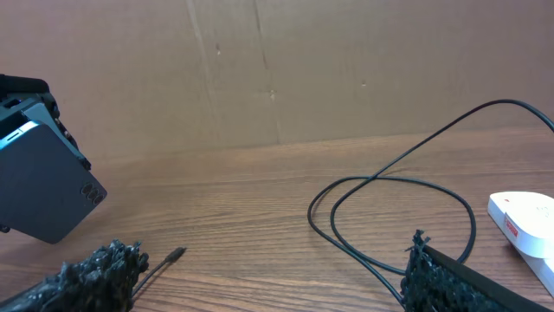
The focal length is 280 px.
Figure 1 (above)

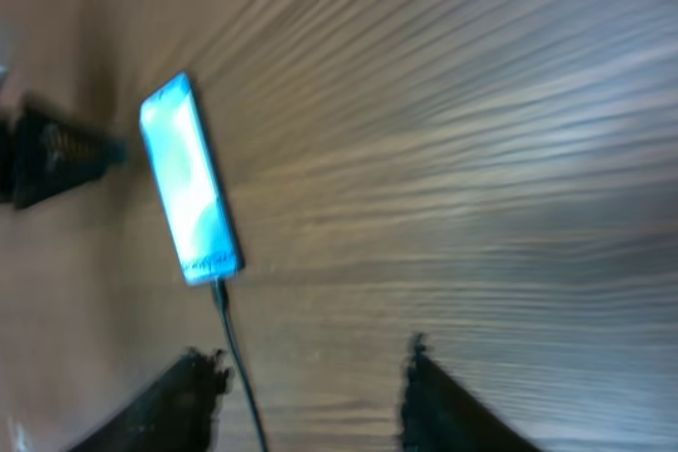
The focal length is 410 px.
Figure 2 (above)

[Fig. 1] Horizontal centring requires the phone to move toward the right.
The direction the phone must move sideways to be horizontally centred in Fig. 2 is right.
